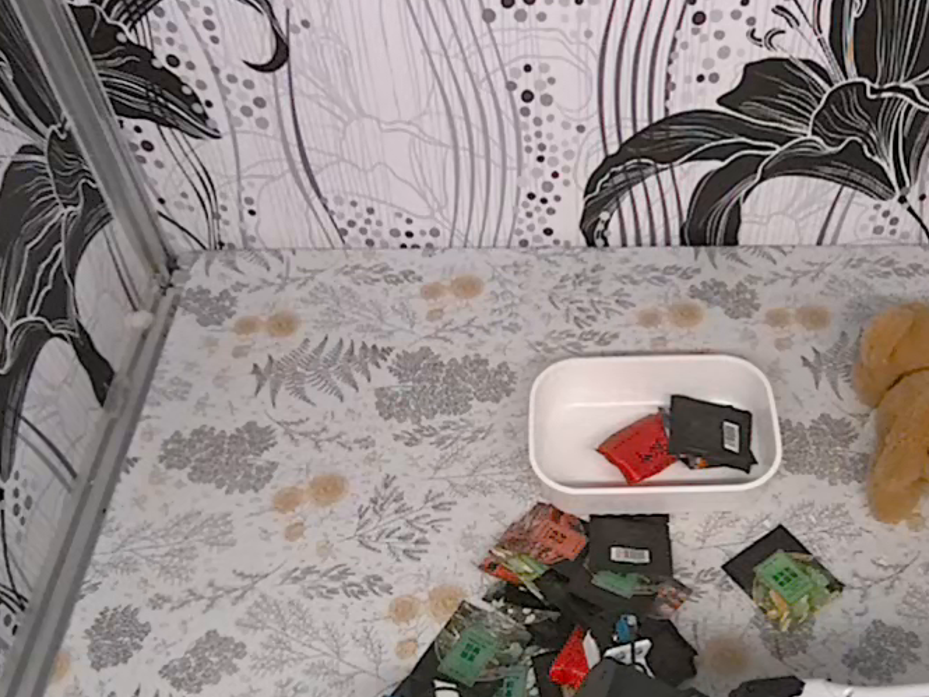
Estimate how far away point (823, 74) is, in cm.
109.0
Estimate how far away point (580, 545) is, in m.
0.97
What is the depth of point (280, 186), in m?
1.20
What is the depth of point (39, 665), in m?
0.94
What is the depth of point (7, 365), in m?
0.97
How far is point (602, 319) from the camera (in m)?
1.18
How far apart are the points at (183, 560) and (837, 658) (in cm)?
62.2
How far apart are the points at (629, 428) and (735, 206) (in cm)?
33.8
